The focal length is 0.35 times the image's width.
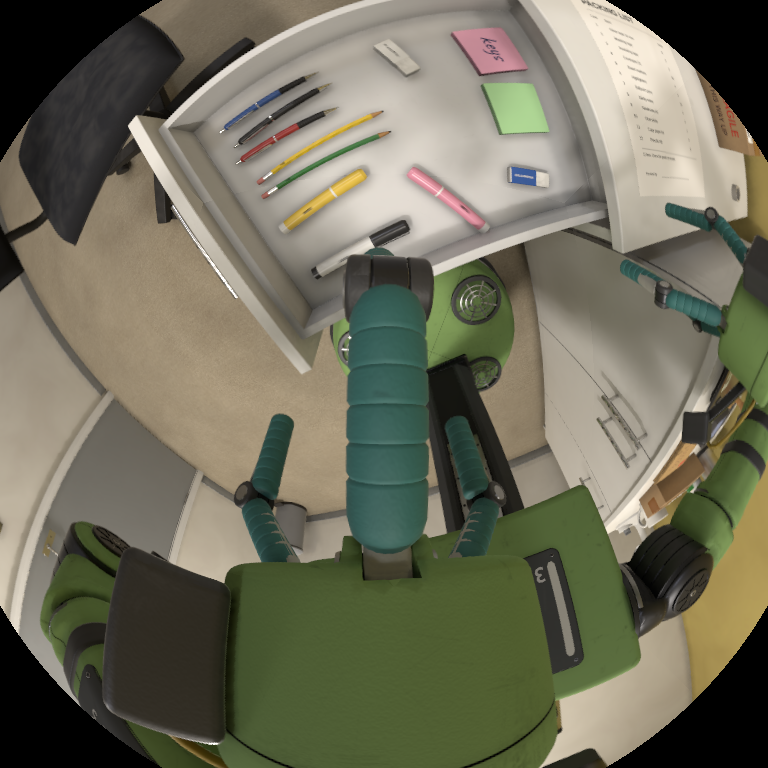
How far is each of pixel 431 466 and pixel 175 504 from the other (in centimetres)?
168.8

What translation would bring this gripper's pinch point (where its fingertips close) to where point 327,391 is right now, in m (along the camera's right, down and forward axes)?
(-0.232, 0.033, 0.978)

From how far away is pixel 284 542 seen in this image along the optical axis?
0.273 feet

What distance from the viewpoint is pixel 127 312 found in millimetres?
765

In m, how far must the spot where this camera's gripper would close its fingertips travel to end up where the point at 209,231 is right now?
0.250

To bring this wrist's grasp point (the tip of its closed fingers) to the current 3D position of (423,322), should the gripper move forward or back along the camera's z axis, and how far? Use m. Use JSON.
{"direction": "back", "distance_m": 0.087}

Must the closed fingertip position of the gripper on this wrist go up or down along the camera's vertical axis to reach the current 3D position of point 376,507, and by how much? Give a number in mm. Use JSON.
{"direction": "down", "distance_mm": 19}

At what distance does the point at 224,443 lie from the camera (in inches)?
52.29

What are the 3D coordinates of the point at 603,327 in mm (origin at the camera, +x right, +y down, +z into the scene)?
(497, -128, 452)

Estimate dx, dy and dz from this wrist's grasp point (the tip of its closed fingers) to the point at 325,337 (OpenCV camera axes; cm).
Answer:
(-20.6, -16.8, 81.3)

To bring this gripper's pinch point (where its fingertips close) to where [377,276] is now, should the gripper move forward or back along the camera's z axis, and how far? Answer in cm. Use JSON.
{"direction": "back", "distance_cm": 8.7}

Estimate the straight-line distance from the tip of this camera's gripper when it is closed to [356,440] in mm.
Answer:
92

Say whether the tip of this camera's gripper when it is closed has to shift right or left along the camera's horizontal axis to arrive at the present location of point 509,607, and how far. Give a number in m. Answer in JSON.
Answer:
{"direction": "right", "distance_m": 0.027}

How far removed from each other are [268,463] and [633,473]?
79.6 centimetres

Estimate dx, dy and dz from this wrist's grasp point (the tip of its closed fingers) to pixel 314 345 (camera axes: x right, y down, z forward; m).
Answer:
(-0.090, -0.052, 0.228)

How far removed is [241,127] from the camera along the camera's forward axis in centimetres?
18.5

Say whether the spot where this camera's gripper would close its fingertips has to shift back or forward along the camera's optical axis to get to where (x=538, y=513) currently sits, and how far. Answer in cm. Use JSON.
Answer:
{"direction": "forward", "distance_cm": 9.4}

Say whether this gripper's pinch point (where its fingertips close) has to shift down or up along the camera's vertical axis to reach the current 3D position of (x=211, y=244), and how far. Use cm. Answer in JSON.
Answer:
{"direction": "up", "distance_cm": 14.7}

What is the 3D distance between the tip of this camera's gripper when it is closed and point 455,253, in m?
0.228

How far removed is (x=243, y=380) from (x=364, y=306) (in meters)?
1.174
